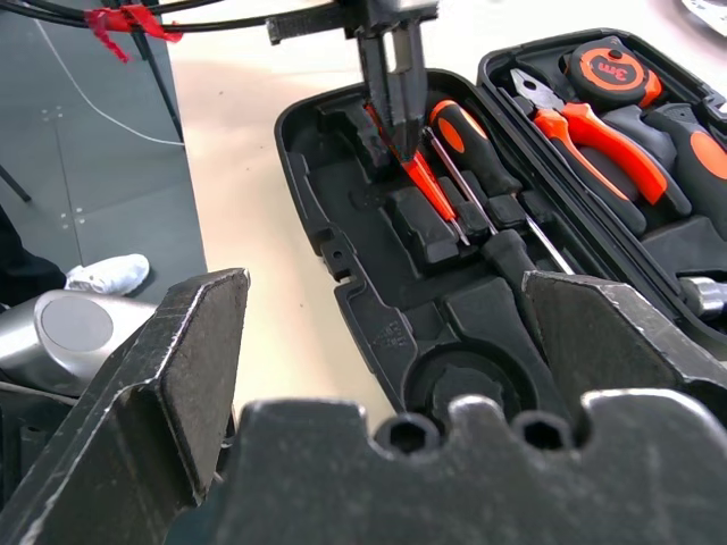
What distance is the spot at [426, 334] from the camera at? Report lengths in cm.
21.3
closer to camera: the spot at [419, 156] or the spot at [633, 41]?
spot at [419, 156]
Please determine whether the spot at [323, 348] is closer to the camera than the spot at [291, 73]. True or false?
True
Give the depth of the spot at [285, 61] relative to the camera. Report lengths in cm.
33.5
